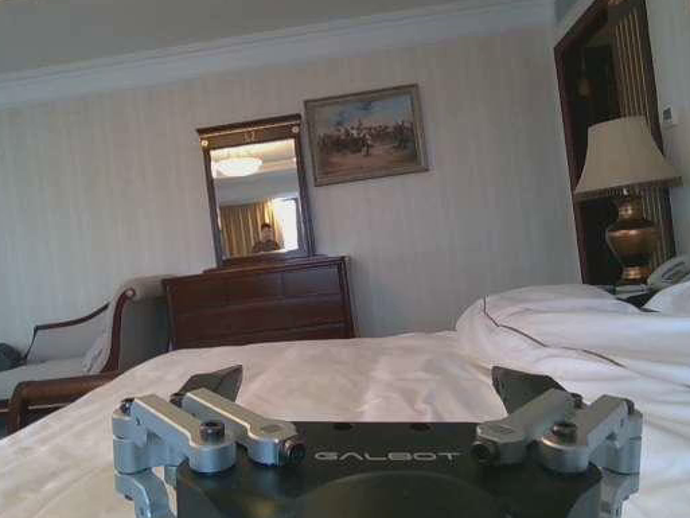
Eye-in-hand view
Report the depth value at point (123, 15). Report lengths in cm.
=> 297.5 cm
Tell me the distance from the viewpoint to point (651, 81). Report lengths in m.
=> 2.275 m
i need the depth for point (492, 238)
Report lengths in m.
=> 3.413 m
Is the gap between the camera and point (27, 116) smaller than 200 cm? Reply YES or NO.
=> NO
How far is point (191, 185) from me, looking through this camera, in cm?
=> 355.6 cm
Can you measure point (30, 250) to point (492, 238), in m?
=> 3.159 m
